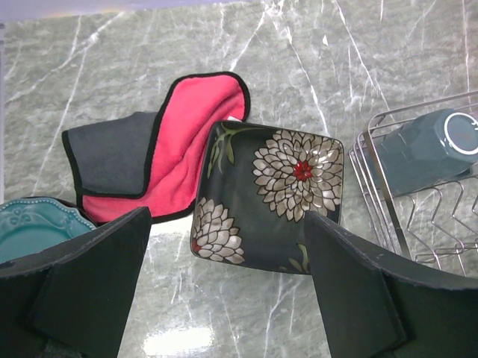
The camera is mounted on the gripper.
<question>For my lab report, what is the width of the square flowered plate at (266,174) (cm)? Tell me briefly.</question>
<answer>19.4 cm</answer>
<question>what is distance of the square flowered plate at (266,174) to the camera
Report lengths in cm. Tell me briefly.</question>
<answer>Roughly 41.6 cm from the viewpoint.</answer>
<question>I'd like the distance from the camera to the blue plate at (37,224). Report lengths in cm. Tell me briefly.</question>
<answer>About 37.2 cm from the camera.</answer>
